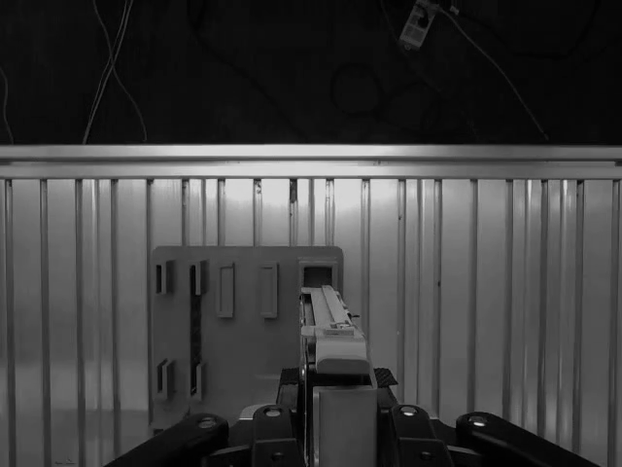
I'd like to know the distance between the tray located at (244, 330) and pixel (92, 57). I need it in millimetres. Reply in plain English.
Close to 1254 millimeters.
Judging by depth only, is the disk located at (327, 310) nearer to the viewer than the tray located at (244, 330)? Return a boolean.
true
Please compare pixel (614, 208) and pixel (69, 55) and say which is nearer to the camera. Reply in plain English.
Pixel (614, 208) is nearer.
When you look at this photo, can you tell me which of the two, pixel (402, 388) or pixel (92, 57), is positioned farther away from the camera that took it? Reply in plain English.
Pixel (92, 57) is the more distant one.
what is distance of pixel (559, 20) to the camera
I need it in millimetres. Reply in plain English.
Roughly 1244 millimeters from the viewpoint.
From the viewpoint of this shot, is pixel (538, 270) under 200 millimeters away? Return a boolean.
false
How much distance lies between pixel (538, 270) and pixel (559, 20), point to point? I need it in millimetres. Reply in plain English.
Somewhere around 1242 millimeters.
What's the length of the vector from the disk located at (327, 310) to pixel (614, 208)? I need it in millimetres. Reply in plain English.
414 millimeters or so.
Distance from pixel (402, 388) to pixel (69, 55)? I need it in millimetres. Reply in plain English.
Around 1432 millimeters.
